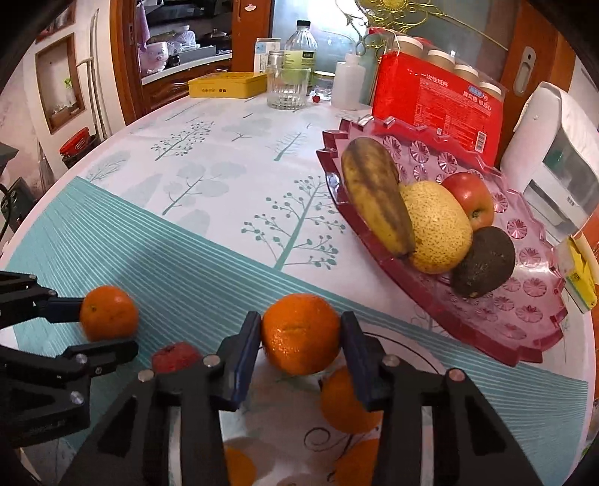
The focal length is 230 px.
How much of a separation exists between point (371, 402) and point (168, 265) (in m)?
0.167

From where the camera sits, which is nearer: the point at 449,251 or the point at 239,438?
the point at 239,438

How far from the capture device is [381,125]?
0.208m

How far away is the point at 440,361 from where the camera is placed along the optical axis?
13.5 cm

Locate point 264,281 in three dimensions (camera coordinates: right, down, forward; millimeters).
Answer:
(-26, 17, 162)

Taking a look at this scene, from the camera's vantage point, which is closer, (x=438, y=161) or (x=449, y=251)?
(x=449, y=251)

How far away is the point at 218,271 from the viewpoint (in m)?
0.162

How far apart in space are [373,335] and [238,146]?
26.6cm

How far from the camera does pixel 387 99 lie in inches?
11.38

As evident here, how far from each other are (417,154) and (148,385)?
307mm

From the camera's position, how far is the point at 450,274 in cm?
16.6

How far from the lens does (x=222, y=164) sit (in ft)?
0.791

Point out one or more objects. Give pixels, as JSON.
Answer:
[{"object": "white patterned plate", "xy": [408, 359]}, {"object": "pink glass fruit dish", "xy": [524, 322]}]

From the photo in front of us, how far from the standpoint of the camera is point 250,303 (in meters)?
0.151

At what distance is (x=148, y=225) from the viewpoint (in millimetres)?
181

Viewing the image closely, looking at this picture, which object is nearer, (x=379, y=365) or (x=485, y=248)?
(x=379, y=365)

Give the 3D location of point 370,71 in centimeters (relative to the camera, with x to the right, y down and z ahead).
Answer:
(17.8, -46.8, 41.6)

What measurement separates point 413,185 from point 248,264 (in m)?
0.136
